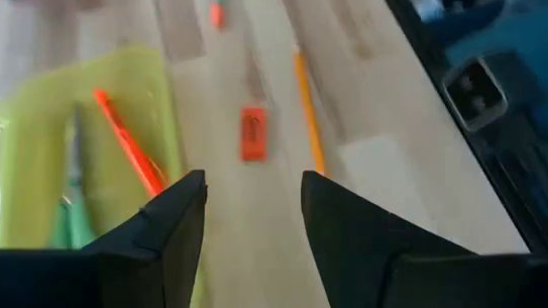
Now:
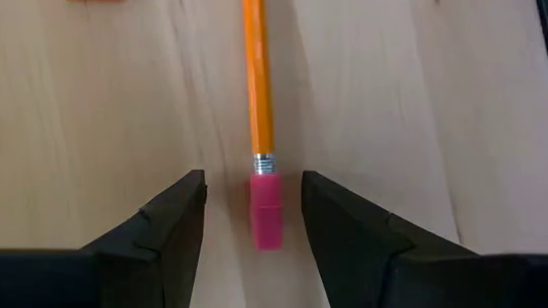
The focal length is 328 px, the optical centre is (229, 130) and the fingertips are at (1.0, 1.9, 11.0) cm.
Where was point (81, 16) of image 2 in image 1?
[249, 172]
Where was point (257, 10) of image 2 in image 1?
[323, 167]
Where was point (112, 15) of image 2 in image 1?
[261, 170]
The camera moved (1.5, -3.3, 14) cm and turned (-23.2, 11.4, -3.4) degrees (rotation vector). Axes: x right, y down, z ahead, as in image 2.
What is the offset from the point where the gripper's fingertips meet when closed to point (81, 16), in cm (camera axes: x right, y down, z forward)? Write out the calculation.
Match in image 1: (249, 172)
Lens distortion: small
Corrected for the turn = (249, 172) rotated by (23.2, -11.4, 3.4) degrees = (184, 35)
Parallax in x = 184 - 81 = 103 px
Pixels from centre = 184 - 229 = -45 px
Depth = (focal length * move right - pixels from centre * move ahead) / parallax = (328 * 1.5 - (-45) * 14) / 103 = (492 - (-630)) / 103 = 1122 / 103 = 10.9 cm
Right of the camera = (x - centre x) * depth / focal length = (81 - 229) * 10.9 / 328 = -4.9 cm
Down from the camera = (y - centre y) * depth / focal length = (16 - 130) * 10.9 / 328 = -3.8 cm
Offset = (right, down, depth) - fingertips = (-4.9, -3.8, 10.9) - (1.0, 1.9, 11.0) = (-5.9, -5.7, -0.1) cm
Is that point where the fingertips would close? no
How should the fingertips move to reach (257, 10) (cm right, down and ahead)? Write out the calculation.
Match in image 1: (323, 167)
Lens distortion: small, but the point shifts too little to triangulate reliably
Depth by eye: about 11.0 cm
Right of the camera = (x - centre x) * depth / focal length = (257 - 229) * 11.0 / 328 = 0.9 cm
Down from the camera = (y - centre y) * depth / focal length = (10 - 130) * 11.0 / 328 = -4.0 cm
Offset = (right, down, depth) - fingertips = (0.9, -4.0, 11.0) - (1.0, 1.9, 11.0) = (-0.1, -5.9, 0.0) cm
Is that point where the fingertips would close? no
